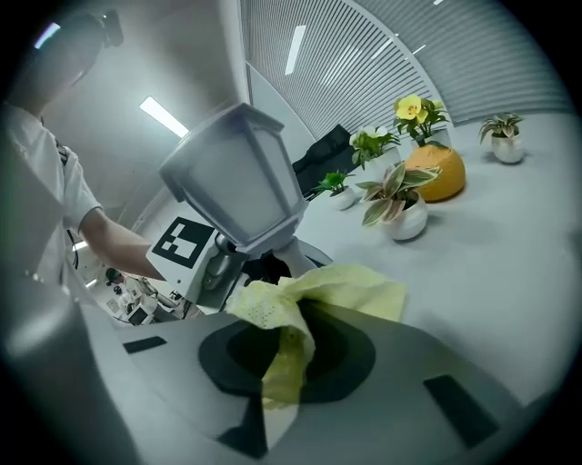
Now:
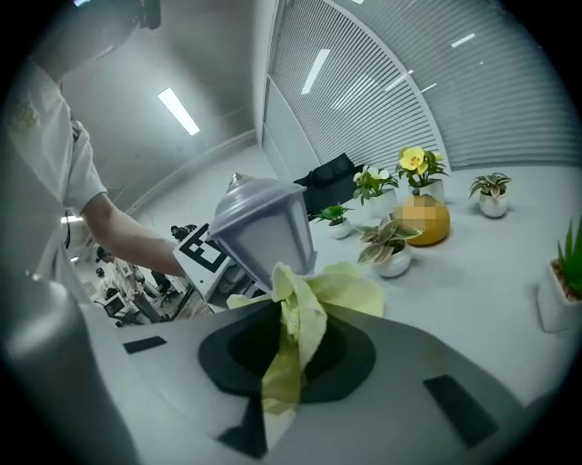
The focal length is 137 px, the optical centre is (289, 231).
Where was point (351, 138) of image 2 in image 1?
[345, 111]
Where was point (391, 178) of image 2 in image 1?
[390, 135]
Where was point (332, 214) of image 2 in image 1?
[331, 183]
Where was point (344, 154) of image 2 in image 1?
[339, 125]
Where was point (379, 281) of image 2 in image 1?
[392, 247]
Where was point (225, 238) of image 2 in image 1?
moved
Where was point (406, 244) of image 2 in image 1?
[419, 197]
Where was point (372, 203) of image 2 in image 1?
[374, 165]
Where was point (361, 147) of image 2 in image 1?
[357, 119]
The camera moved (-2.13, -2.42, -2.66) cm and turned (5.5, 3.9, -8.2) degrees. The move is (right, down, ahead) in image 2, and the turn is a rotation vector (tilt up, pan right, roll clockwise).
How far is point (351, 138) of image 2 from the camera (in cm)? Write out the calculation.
In image 1: (345, 111)
Lens distortion: too large to triangulate
Depth ≈ 81.3 cm
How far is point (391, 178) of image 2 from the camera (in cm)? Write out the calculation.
In image 1: (390, 135)
Lens distortion: too large to triangulate
Depth ≈ 29.6 cm
